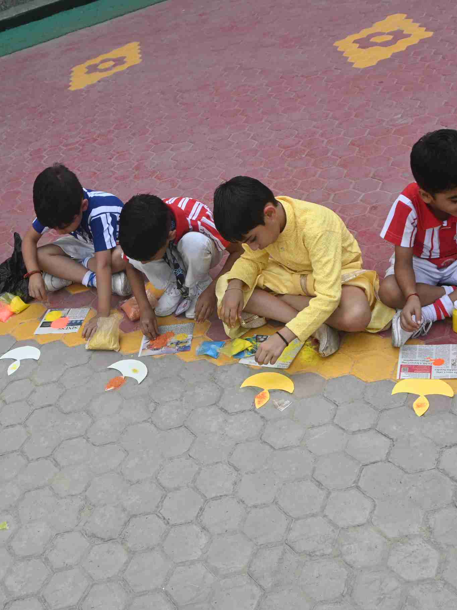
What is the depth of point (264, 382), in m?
2.71
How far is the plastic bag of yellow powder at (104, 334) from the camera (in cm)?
310.7
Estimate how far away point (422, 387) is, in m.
2.49
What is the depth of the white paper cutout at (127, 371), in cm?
297.7
